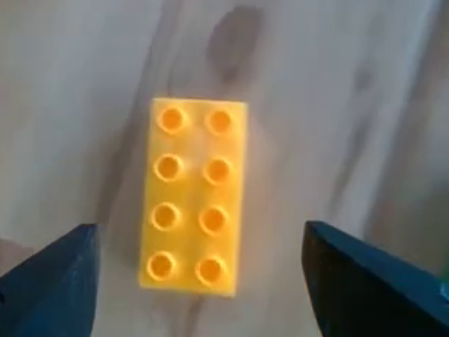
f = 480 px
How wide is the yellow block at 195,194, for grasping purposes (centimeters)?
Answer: 3.2 cm
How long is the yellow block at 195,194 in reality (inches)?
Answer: 2.5 in
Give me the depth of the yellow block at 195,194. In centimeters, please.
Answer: 16.0 cm
